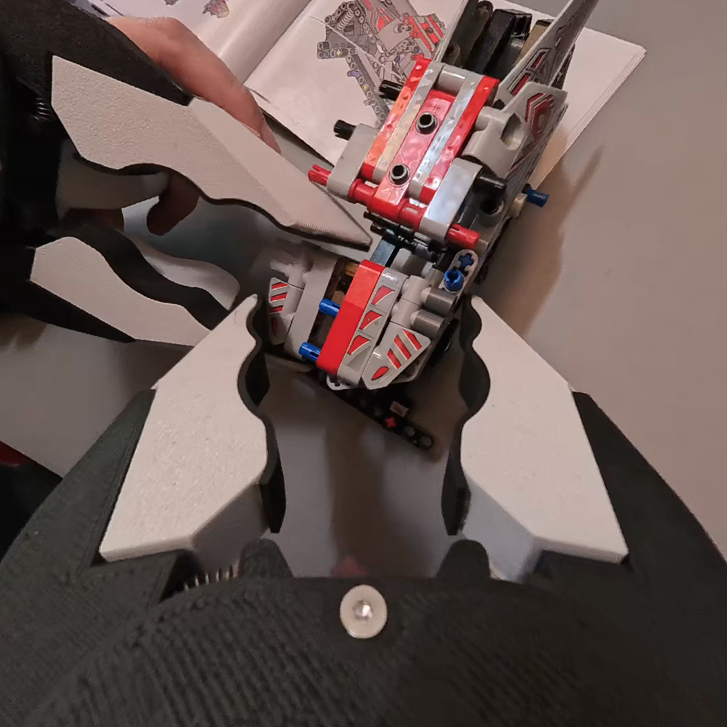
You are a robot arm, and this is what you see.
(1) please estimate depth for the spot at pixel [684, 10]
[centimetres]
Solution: About 18.1 centimetres from the camera.
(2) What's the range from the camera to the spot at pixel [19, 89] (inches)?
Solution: The depth is 4.4 inches.
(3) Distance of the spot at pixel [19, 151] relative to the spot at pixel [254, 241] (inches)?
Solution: Somewhere around 4.6 inches.
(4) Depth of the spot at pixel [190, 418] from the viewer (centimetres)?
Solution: Close to 8.3 centimetres.
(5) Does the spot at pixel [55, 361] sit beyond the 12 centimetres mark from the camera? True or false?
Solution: true
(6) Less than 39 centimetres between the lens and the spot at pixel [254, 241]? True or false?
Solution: true
